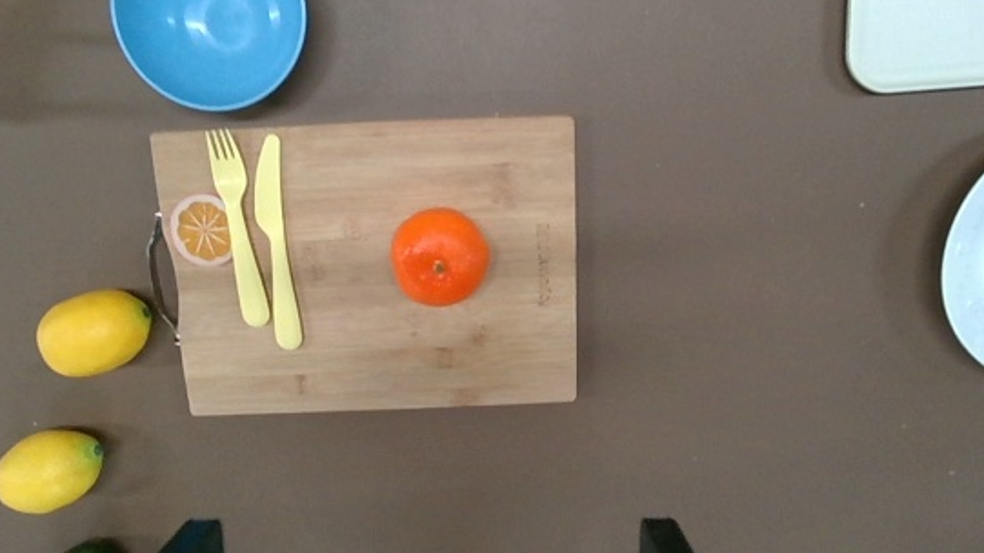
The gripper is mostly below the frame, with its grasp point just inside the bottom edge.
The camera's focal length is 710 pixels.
Q1. how far is the orange at x=442, y=251 away from the gripper tips
Report lengths in centimeters. Answer in a sentence.
A1. Distance is 35.5 cm.

